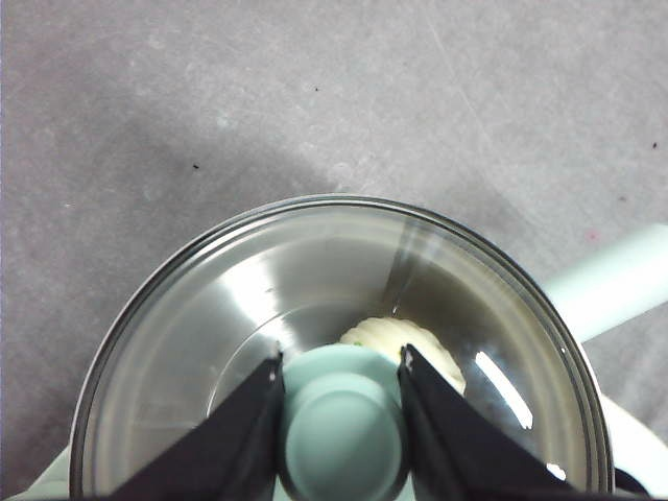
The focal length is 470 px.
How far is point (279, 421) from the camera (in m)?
0.107
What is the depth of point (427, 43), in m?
0.360
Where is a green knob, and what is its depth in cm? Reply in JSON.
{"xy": [343, 428], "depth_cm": 10.0}
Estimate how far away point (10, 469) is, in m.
0.269
